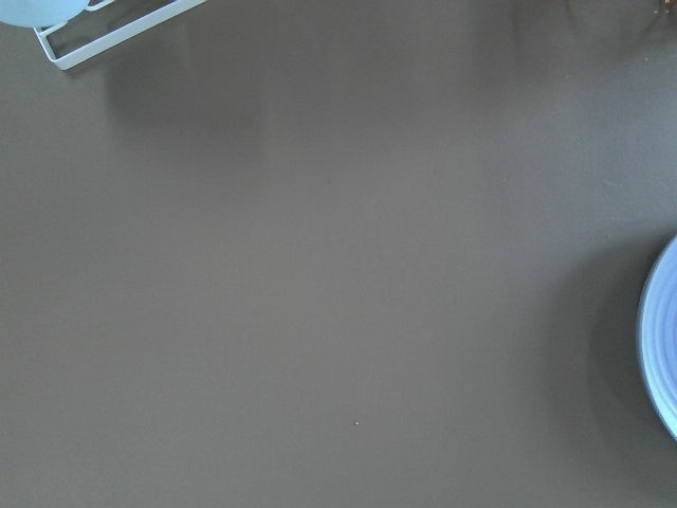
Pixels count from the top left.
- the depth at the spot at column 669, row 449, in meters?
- ~0.376 m
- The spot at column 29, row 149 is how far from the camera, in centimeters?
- ~37.4 cm
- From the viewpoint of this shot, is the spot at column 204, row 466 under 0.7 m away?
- Yes
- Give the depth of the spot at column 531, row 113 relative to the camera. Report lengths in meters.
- ~0.389 m
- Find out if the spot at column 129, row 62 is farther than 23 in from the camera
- No
